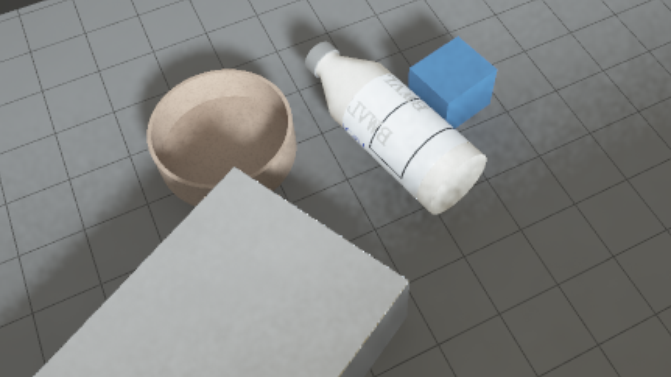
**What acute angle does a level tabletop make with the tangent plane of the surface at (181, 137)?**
0°.

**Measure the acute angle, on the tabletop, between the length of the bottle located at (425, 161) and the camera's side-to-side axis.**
51°.

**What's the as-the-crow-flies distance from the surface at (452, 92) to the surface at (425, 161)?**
0.077 m.

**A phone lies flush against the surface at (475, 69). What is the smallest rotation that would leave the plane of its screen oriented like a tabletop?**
0°.

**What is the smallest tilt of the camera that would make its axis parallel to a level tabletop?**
60°.

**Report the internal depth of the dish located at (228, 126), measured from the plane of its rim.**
0.033 m.

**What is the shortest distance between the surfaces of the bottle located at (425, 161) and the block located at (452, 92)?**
0.008 m.

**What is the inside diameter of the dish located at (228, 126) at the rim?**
0.112 m.

